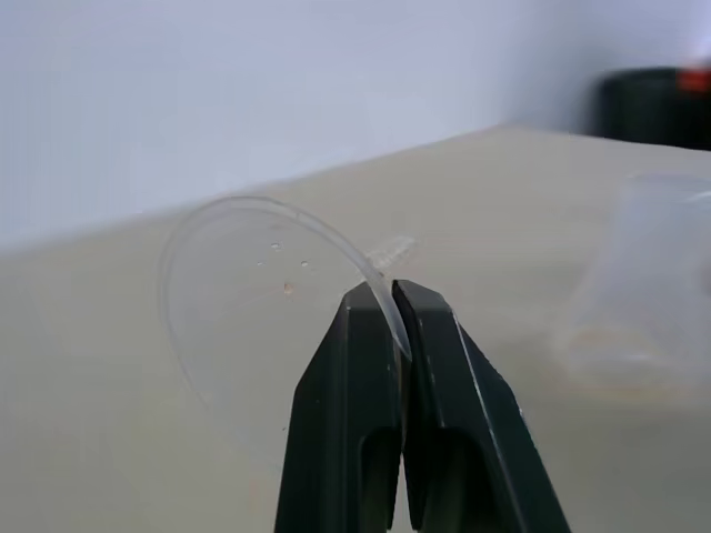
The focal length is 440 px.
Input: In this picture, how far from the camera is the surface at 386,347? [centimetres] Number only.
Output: 6.8
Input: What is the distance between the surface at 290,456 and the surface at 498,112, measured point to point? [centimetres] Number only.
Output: 89.0
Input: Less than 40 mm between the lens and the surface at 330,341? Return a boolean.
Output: false
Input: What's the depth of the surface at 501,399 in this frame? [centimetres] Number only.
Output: 6.3
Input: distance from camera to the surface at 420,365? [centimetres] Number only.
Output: 6.6
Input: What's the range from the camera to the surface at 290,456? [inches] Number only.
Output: 2.3
